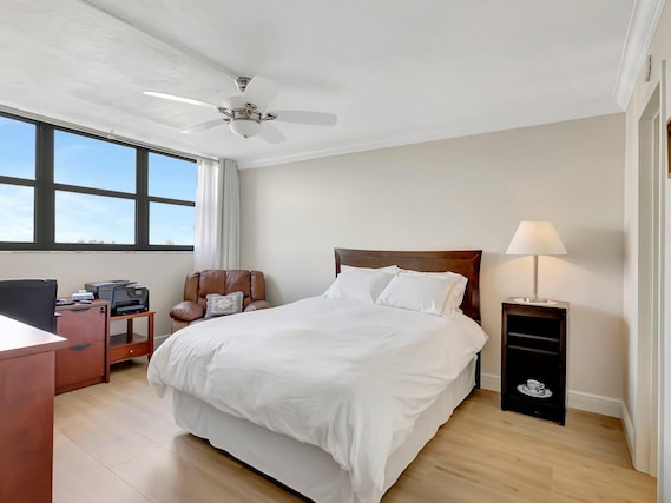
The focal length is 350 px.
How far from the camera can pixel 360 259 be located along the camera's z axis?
157 inches

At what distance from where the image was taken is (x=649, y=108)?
1972mm

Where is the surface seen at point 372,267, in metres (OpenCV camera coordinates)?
(0.41, 0.18, 3.89)

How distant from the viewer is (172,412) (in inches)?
98.6

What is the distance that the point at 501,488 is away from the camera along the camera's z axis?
1.91 m

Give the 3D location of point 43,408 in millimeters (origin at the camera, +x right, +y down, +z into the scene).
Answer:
(-974, 523, 1187)

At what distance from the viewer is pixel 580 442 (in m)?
2.37

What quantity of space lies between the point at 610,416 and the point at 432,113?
2.90 metres

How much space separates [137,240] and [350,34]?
3498 millimetres

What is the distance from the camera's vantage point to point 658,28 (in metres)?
1.73

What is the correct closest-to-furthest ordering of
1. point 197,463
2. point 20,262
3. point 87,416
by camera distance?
point 197,463
point 87,416
point 20,262

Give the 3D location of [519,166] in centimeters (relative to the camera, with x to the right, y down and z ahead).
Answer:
(166, -77, 315)

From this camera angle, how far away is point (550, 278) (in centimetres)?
301

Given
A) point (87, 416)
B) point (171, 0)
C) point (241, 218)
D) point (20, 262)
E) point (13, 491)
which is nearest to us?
point (13, 491)

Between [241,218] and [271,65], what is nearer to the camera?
[271,65]

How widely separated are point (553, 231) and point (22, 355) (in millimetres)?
3155

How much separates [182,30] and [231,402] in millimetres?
2094

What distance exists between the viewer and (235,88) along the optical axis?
271cm

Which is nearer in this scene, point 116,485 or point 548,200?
point 116,485

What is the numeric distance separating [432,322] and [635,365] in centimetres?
128

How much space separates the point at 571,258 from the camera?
2.92 metres

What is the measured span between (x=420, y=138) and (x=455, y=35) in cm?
168

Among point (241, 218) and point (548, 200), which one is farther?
point (241, 218)
